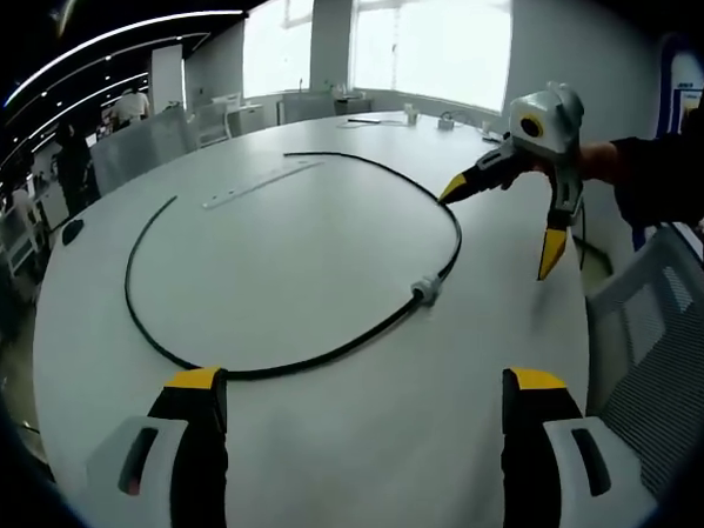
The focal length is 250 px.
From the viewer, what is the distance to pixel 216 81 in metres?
3.531

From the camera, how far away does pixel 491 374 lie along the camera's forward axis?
0.564ft

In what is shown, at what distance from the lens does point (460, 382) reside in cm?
16.9

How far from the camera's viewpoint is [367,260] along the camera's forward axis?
0.286 m

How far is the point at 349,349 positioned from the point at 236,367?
96mm

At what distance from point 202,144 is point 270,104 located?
1.279m

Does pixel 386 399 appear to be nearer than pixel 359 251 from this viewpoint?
Yes

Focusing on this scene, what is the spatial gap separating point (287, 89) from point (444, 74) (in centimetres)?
237.3

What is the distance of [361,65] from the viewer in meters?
2.240

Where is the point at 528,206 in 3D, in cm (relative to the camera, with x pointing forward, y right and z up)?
(44.0, 39.0, 12.8)

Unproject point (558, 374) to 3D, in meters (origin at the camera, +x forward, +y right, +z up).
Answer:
(0.158, 0.196, -0.108)

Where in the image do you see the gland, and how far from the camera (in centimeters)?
(427,289), 22.7 centimeters

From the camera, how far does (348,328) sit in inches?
8.42

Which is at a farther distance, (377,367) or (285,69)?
(285,69)

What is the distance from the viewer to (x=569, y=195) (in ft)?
0.543

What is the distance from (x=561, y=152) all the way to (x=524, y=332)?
18.7 cm

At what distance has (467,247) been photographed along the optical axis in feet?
1.019

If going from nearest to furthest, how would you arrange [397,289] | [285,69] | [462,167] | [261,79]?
[397,289] → [462,167] → [285,69] → [261,79]
